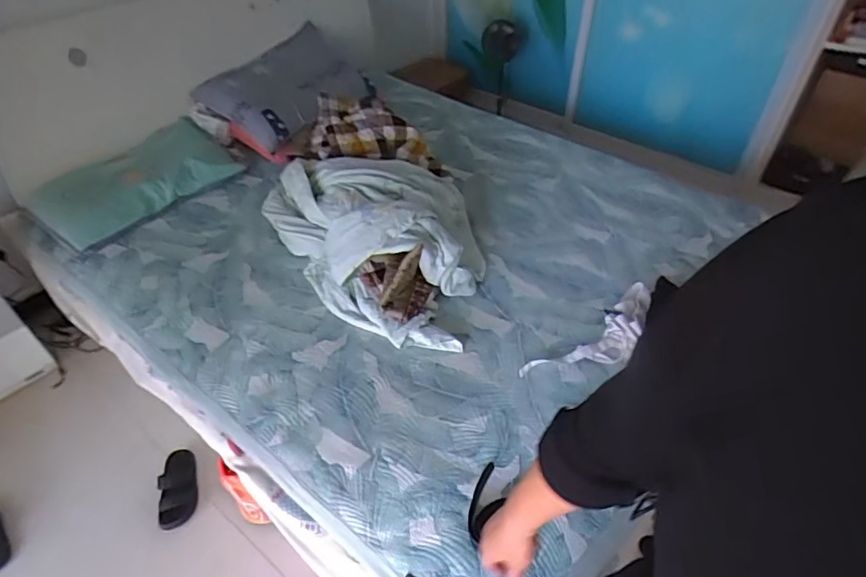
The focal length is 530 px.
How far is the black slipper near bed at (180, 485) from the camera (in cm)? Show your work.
Edge pixels: (177, 449), (179, 526)
True size ≈ 23.7 cm
Size in the image = sqrt((179 - 177)^2 + (526 - 449)^2) = 77 px
Distance = focal length * true size / size in the image = 530 * 23.7 / 77 = 163.1 cm
